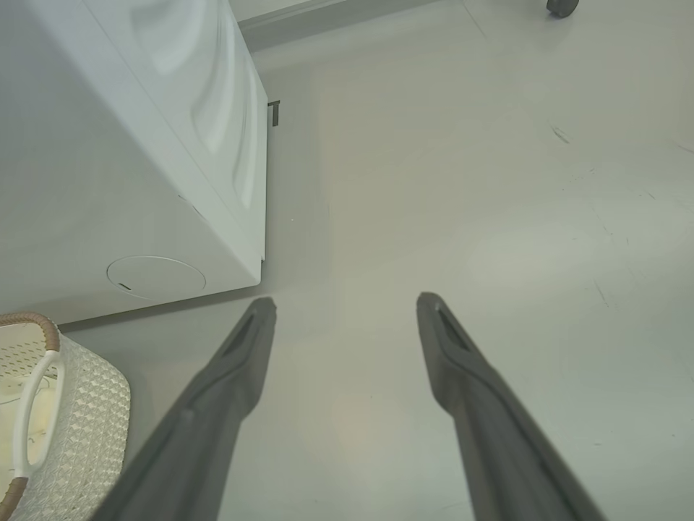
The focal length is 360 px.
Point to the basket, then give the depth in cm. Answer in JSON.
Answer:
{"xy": [88, 406], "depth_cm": 36.1}

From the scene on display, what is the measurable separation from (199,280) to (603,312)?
47.1 centimetres

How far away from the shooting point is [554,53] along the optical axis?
64.5 cm

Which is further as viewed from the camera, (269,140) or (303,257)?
(269,140)

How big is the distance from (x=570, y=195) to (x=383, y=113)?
1.107 ft

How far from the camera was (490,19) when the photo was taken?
29.17 inches

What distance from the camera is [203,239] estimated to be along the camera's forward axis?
380 millimetres

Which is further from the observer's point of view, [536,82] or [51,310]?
[536,82]

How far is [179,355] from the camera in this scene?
1.557ft

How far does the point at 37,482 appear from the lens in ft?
0.939

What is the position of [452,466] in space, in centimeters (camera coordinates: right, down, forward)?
(10.3, 20.0, 34.7)

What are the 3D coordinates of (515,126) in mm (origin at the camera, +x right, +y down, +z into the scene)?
(268, -213, 569)

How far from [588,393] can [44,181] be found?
535 mm

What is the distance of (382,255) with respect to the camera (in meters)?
0.491

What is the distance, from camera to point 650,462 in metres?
0.318

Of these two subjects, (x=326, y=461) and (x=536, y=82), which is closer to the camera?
(x=326, y=461)

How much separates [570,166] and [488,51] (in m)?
0.325

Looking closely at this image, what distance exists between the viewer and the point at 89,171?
0.938 ft

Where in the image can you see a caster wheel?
(562, 6)
